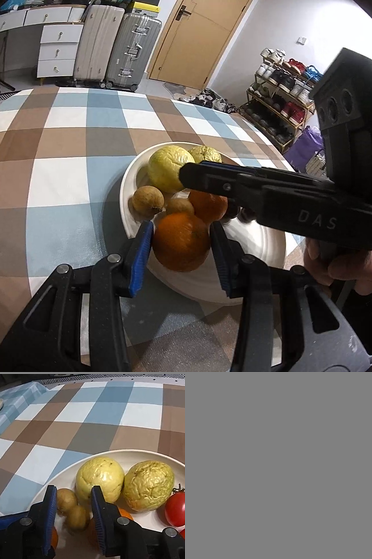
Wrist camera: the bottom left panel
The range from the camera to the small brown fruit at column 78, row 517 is 0.14 meters.
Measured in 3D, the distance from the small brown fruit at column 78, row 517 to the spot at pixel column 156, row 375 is 1.50 meters.
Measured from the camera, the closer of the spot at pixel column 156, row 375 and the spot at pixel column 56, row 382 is the spot at pixel column 156, row 375.
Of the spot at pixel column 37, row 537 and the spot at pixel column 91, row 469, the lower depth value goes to the spot at pixel column 37, row 537.
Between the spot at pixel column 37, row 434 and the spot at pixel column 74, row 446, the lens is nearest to the spot at pixel column 74, row 446.
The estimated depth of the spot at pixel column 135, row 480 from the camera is 0.13 meters.
